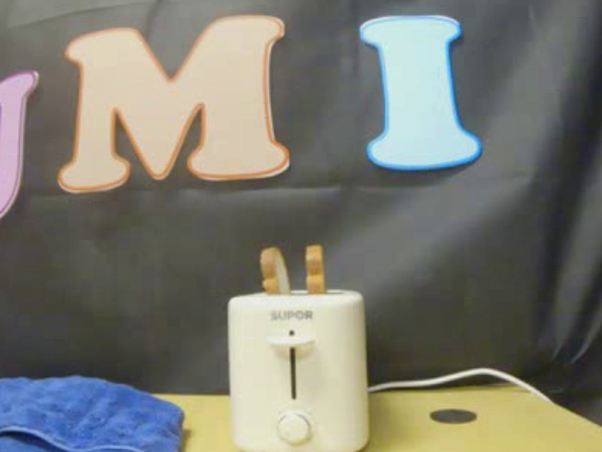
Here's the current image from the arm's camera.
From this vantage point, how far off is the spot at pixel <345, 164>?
The camera is 759 mm from the spot at pixel <345, 164>.
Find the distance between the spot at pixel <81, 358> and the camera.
Roughly 759 mm.
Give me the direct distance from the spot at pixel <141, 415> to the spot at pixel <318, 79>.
That's roughly 615 mm.
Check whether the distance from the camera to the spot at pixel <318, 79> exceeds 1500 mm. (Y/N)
N
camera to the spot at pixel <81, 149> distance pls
I'd say 775 mm.
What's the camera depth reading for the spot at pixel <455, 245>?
About 702 mm.
